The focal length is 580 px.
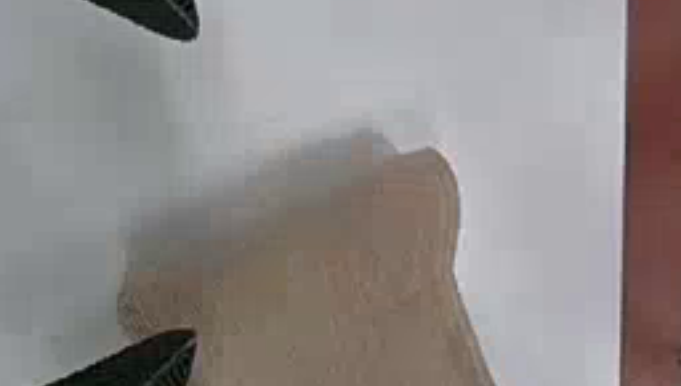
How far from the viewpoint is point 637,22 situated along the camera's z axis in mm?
2029

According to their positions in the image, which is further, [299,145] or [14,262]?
[299,145]

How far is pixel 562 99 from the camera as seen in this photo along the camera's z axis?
16.07 inches

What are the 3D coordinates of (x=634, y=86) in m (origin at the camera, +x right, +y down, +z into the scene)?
(1.151, -0.418, 2.109)

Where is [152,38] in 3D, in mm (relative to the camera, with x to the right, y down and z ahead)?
(-72, -60, 236)

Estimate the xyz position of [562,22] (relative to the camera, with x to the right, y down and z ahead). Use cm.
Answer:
(15.7, -12.1, 38.7)

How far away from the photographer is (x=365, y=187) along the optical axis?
309mm

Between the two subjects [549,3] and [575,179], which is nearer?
[549,3]

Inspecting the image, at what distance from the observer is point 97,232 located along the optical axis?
0.242m

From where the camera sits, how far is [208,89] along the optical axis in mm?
254

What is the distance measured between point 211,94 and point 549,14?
0.244 meters

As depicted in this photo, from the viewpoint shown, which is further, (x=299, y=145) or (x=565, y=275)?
(x=565, y=275)

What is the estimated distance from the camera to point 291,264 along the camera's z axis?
11.31 inches

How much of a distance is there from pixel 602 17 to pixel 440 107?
0.600 ft

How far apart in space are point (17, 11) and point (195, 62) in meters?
0.063

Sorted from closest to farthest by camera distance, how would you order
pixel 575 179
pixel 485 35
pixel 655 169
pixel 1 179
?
pixel 1 179 → pixel 485 35 → pixel 575 179 → pixel 655 169

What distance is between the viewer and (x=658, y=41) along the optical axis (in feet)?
7.041

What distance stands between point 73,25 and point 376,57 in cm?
14.0

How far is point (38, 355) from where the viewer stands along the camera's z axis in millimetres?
240

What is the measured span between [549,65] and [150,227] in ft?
0.926

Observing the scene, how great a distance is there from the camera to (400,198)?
313 mm

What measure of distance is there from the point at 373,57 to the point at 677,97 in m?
2.550

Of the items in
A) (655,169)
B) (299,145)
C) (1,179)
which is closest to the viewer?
(1,179)
